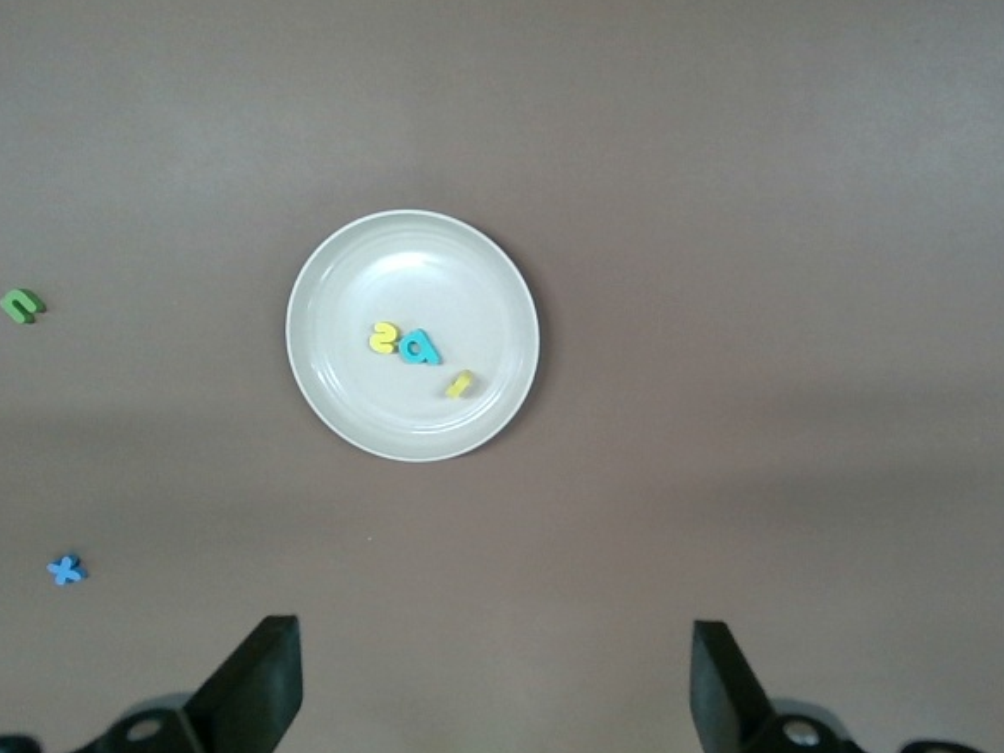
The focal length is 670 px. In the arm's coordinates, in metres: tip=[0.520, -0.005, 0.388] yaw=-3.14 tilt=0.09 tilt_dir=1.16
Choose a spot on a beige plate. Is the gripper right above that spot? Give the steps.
Beige plate: at (336, 279)
Spot straight below the gripper: (544, 372)
Gap right in the picture ≈ -0.164 m
Gap up in the picture ≈ 0.077 m
Picture right, in the arm's axes = (cos(yaw), sin(yaw)) = (cos(-3.14), sin(-3.14)) = (-1.000, -0.002)
Picture up, in the arm's axes = (-sin(yaw), cos(yaw)) = (0.002, -1.000)
Move = gap right · picture right + gap up · picture up = -0.164 · (-1.000, -0.002) + 0.077 · (0.002, -1.000) = (0.164, -0.077) m
New position = tip + move = (0.520, -0.005) + (0.164, -0.077) = (0.684, -0.082) m
Length of the move = √(0.164² + (-0.077)²) = 0.181 m
Lined up (within 0.02 m)? 0.181 ≥ 0.02, so no
